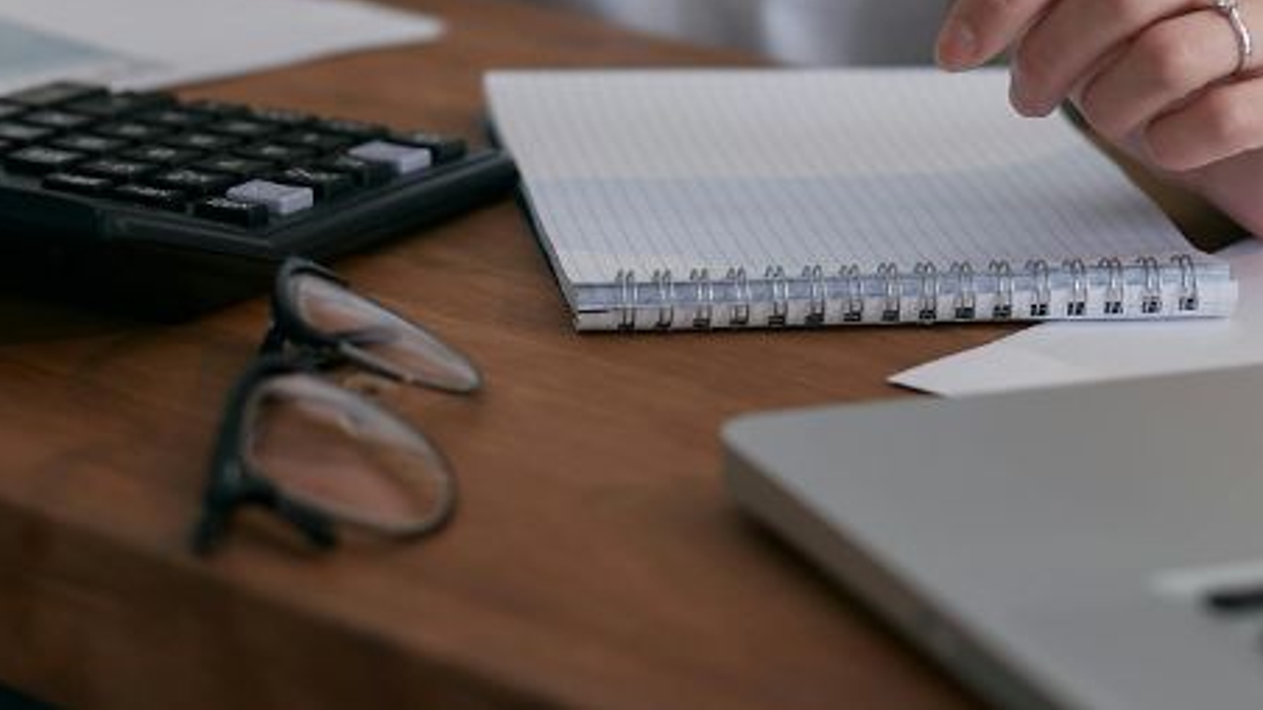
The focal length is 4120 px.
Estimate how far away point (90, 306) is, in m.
0.871
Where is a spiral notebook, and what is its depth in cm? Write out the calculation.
Location: (831, 199)
Edges: (521, 166), (1230, 275)
Apparent size = sqrt((1230 - 521)^2 + (275 - 166)^2) = 717 px
Real size: about 16.5 cm
Distance from the camera = focal length * real size / apparent size = 4120 * 16.5 / 717 = 94.8 cm
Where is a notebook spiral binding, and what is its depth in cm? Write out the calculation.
Location: (901, 294)
Edges: (579, 306), (1225, 272)
Apparent size = sqrt((1225 - 579)^2 + (306 - 272)^2) = 647 px
Real size: about 13.7 cm
Distance from the camera = focal length * real size / apparent size = 4120 * 13.7 / 647 = 87.2 cm
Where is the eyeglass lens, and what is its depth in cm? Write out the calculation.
Location: (347, 457)
Edges: (250, 406), (448, 507)
Apparent size = sqrt((448 - 250)^2 + (507 - 406)^2) = 222 px
Real size: about 4.2 cm
Distance from the camera = focal length * real size / apparent size = 4120 * 4.2 / 222 = 77.9 cm
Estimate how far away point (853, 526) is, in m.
0.719
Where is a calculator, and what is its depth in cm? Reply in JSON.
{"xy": [79, 194], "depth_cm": 86.7}
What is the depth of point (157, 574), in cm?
74.2
